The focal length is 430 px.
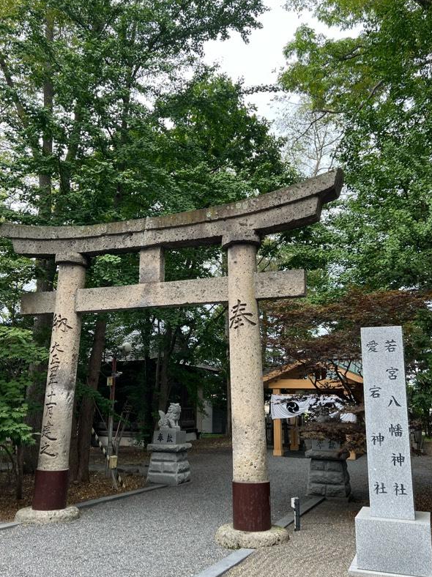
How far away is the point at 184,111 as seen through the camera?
43.8ft

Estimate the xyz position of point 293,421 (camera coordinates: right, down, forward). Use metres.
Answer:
(3.94, 6.72, 21.86)

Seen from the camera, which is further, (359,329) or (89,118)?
(89,118)

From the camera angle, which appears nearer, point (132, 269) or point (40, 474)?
point (40, 474)

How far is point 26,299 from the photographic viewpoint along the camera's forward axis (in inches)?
346

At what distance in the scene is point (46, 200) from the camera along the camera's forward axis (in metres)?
10.7

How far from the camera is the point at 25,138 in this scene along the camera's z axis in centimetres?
1048

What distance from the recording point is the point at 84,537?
655cm

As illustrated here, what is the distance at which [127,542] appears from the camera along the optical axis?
6380 millimetres

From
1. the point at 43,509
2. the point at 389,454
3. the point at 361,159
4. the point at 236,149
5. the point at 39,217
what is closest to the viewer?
the point at 389,454

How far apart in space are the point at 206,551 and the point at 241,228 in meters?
4.97

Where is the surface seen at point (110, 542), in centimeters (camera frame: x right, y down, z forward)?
(-157, 378, 636)

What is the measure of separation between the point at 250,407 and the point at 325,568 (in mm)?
2281

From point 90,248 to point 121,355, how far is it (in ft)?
43.8

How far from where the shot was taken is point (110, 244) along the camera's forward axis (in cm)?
845

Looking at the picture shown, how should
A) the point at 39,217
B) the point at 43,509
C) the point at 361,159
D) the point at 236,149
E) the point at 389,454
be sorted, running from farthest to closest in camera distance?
the point at 236,149
the point at 361,159
the point at 39,217
the point at 43,509
the point at 389,454

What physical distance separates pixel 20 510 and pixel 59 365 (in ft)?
8.45

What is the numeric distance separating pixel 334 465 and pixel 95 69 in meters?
11.4

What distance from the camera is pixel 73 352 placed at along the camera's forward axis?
8189 mm

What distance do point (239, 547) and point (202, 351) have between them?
46.9 feet

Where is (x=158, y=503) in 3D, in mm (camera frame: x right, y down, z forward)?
(-1271, 4752, 9499)

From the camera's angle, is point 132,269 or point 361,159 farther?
point 361,159

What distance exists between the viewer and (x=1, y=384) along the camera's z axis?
326 inches
